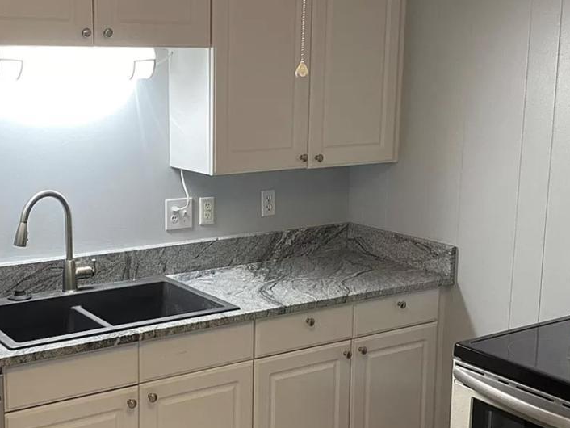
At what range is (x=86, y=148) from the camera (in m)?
3.01

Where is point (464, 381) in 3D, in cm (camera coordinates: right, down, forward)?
(51, 48, 255)

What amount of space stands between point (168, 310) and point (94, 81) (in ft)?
2.76

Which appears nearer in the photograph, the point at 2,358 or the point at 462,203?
the point at 2,358

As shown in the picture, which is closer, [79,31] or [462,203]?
[79,31]

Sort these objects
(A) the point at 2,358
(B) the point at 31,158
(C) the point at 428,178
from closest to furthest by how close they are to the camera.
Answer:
(A) the point at 2,358 → (B) the point at 31,158 → (C) the point at 428,178

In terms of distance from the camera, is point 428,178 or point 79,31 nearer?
point 79,31

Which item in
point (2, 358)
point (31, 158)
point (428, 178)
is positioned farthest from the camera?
point (428, 178)

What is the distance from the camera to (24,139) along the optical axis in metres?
2.85

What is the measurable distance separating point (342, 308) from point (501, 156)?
2.51ft

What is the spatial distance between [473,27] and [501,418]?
1.40 metres

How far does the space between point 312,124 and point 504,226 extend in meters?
0.76

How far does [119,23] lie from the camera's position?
267cm

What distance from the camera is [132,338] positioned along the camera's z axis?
254cm

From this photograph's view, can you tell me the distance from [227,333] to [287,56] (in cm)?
99

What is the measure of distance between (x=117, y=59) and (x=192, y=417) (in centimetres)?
121

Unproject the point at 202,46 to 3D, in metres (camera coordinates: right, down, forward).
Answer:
(-0.27, -0.55, 2.87)

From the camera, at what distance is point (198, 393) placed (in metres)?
2.73

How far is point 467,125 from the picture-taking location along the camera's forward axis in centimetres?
322

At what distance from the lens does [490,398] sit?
2.47m

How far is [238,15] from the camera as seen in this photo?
2.94 meters

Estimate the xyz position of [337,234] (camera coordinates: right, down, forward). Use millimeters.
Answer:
(218, 87, 3711)

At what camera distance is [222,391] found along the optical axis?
2791 mm
